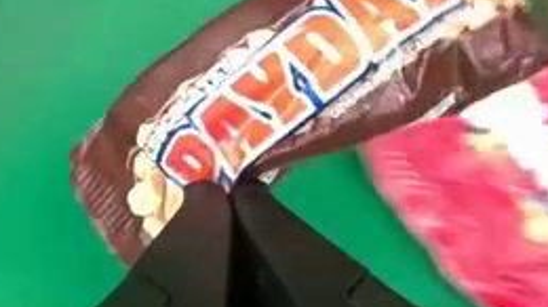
Comparing how far pixel (x=475, y=95) and pixel (x=41, y=101) are from the camera, the nearer is pixel (x=475, y=95).
The range from the camera to pixel (x=146, y=211) is 111 millimetres.
The distance from pixel (x=146, y=211) to pixel (x=475, y=95) is 56 millimetres.
The vector from pixel (x=384, y=173) to pixel (x=41, y=101) has a length of 82 millimetres.
The vector from pixel (x=186, y=24) to pixel (x=72, y=276) has a length of 65 millimetres.
Along the camera's viewing axis, pixel (x=72, y=276) is 153 millimetres out.
Of pixel (x=262, y=74) and pixel (x=384, y=173), the more distant from the viewpoint is pixel (x=384, y=173).
